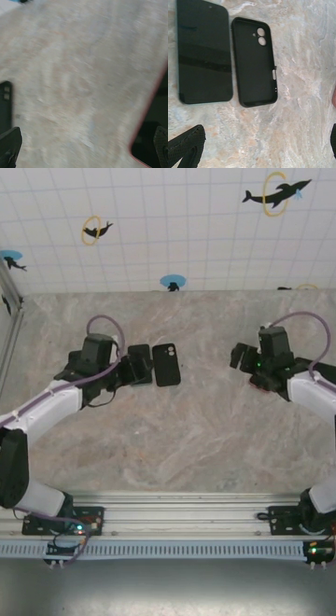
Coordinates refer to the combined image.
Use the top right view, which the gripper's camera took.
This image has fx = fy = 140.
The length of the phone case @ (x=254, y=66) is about 15.2 cm.
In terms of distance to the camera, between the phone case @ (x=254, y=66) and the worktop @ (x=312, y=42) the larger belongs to the worktop.
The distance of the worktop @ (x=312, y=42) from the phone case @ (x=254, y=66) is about 19.7 cm.
